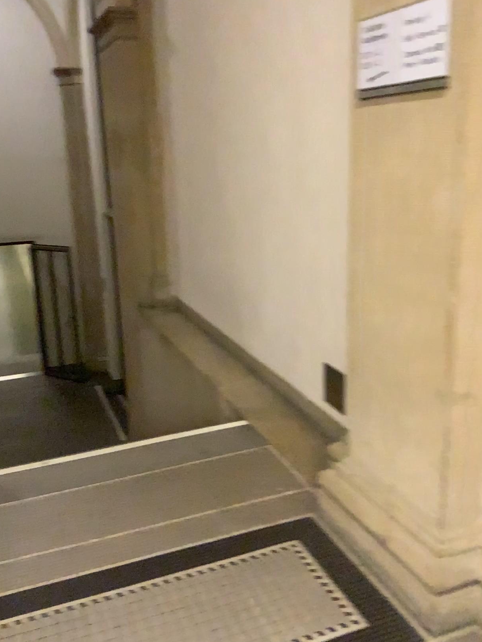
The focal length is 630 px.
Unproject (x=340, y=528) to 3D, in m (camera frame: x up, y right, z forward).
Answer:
(-0.76, 0.36, 2.35)

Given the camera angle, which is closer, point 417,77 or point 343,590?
point 417,77

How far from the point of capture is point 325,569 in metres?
2.23

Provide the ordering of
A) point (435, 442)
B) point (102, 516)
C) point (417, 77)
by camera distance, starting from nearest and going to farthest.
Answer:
point (417, 77) < point (435, 442) < point (102, 516)

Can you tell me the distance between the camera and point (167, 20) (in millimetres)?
4908

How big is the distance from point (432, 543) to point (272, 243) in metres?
1.95

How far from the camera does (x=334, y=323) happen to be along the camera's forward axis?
2923 mm

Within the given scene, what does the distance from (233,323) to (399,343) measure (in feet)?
7.79

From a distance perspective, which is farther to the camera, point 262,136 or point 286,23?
point 262,136

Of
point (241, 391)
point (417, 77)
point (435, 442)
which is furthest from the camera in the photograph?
point (241, 391)

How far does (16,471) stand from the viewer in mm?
2920

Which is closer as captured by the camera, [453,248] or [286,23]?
[453,248]

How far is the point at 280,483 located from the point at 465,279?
1.37 m

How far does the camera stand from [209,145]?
4304 mm

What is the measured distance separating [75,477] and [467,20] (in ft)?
7.80

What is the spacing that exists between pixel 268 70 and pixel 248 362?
1841mm

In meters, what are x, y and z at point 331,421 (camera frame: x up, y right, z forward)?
(-0.50, 0.45, 3.17)

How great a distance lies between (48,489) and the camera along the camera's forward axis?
2.80m

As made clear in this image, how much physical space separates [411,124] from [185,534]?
1.68 m

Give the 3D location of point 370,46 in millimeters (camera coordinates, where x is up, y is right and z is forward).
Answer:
(842, 396, 1911)

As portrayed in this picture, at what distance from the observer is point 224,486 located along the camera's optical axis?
9.13 ft

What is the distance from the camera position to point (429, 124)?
1.73 meters

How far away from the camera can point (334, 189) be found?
2795 mm
